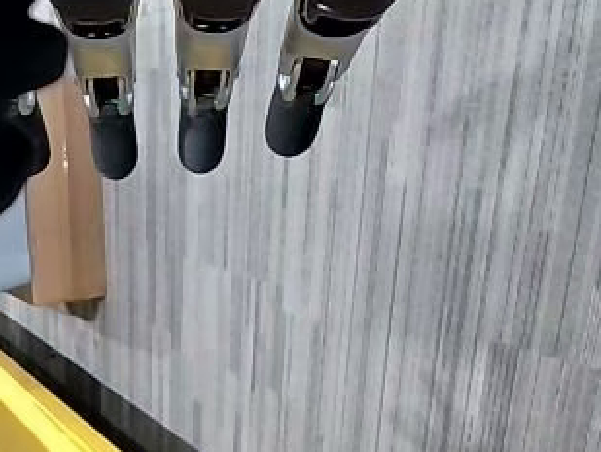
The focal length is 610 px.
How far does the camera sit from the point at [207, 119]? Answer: 17.0 centimetres.
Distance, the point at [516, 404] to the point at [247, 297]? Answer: 32.8 centimetres.
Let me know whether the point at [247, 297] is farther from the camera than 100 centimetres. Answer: No.
